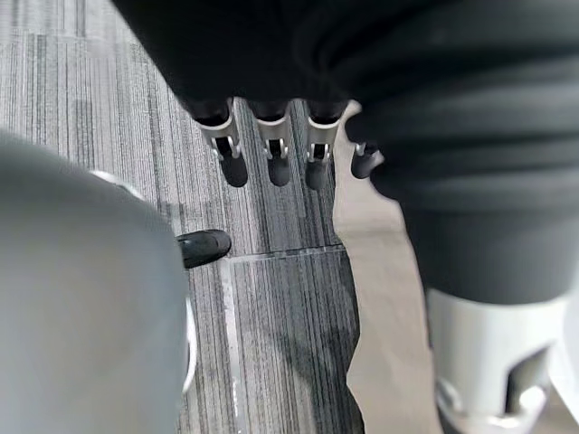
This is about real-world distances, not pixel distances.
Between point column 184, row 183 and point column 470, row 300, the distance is 60.7 cm.
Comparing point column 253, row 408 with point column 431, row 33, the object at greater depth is point column 253, row 408.
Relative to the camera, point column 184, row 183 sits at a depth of 58.9 cm.
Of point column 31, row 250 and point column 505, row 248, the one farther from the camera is point column 31, row 250.
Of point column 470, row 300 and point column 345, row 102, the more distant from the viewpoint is point column 345, row 102.
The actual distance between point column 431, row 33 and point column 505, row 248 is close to 4.2 cm.
